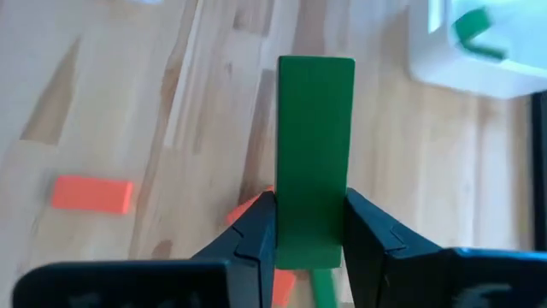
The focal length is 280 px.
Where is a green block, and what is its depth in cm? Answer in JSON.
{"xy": [316, 77], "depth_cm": 9.5}
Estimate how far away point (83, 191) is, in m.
0.255
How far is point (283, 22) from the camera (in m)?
0.347
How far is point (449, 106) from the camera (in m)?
0.389
